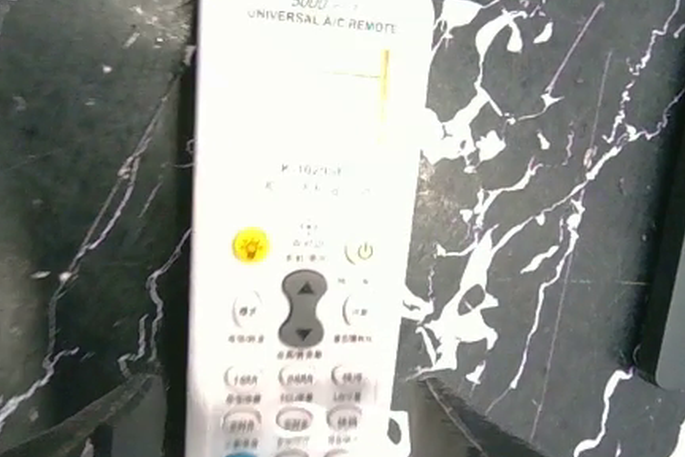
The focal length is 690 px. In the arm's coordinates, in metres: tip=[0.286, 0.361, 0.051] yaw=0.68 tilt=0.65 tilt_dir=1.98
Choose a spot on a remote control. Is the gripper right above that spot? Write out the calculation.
Remote control: pixel (314, 32)
Where the gripper would land: (275, 377)
Offset right in the image: about 0.009 m
Offset up in the image: about 0.074 m
Image right, in the arm's axes = (cos(yaw), sin(yaw)) = (cos(0.68), sin(0.68)) = (0.778, 0.629)
Image up, in the arm's axes = (-sin(yaw), cos(yaw)) = (-0.629, 0.778)
Move = offset right * image right + offset up * image up = 0.009 * (0.778, 0.629) + 0.074 * (-0.629, 0.778) = (-0.040, 0.063) m
Goal = tip + move = (0.286, 0.361) + (-0.040, 0.063) = (0.246, 0.424) m
Distance to move = sqrt((-0.040)^2 + 0.063^2) = 0.075 m
Lined up (within 0.02 m)? 0.075 >= 0.02, so no
